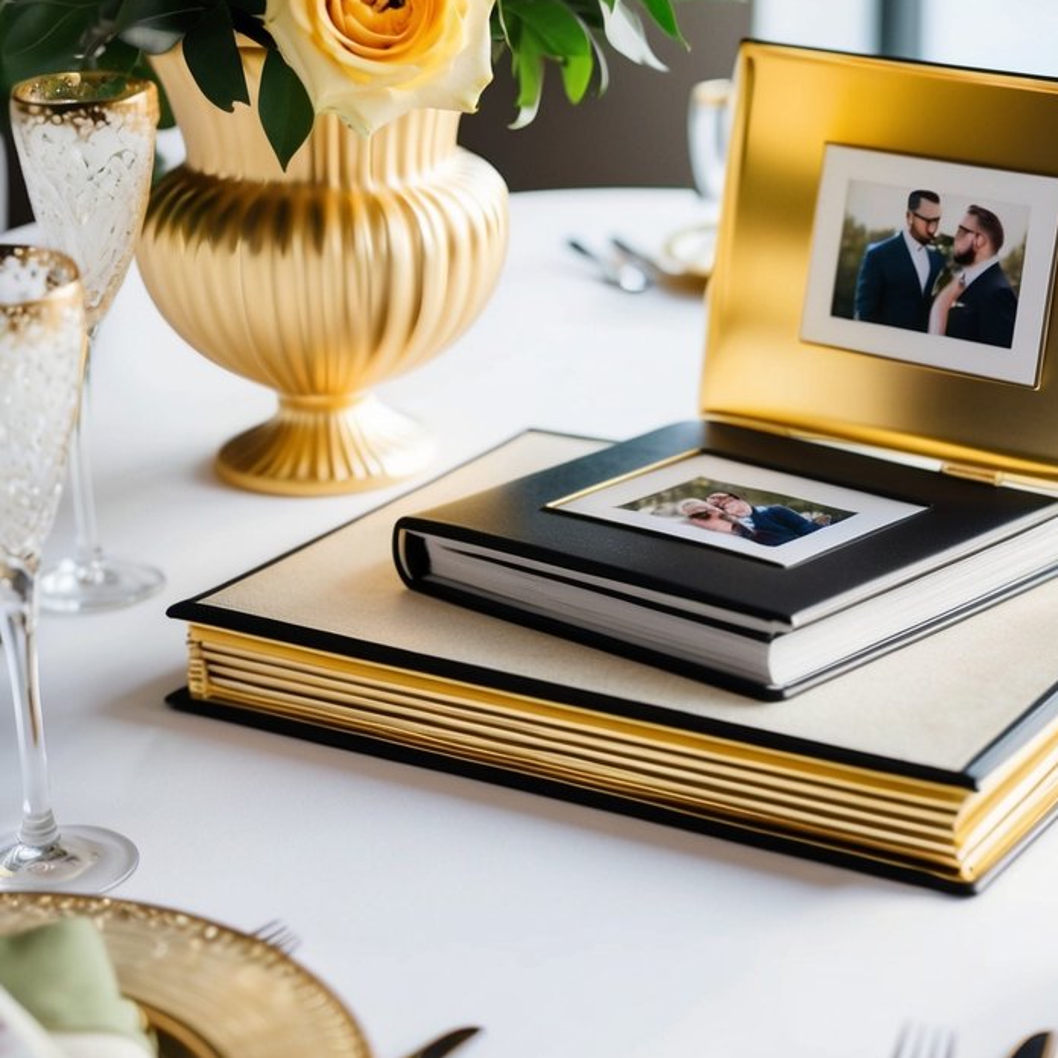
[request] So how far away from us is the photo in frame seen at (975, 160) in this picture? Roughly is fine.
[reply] 47 inches, roughly.
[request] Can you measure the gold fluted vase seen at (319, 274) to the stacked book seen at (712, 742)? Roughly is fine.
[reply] Approximately 13 inches.
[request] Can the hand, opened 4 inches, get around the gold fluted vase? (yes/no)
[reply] No
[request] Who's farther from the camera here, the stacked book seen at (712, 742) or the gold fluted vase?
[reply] The more distant is the gold fluted vase.
